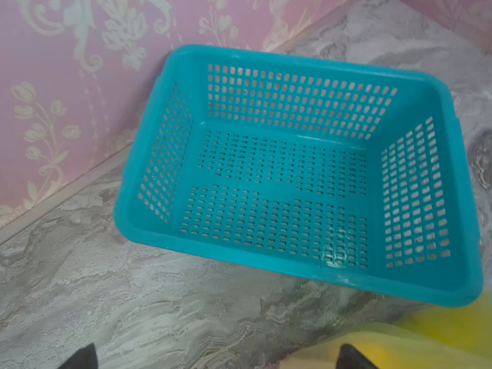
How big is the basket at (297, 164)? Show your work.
Actual size ~ 35.9 cm
Edges: (138, 133), (473, 197)
Apparent size = sqrt((473 - 138)**2 + (197 - 133)**2) = 341 px
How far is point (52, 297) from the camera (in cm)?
33.7
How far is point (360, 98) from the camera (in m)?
0.348
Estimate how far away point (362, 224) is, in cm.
36.0
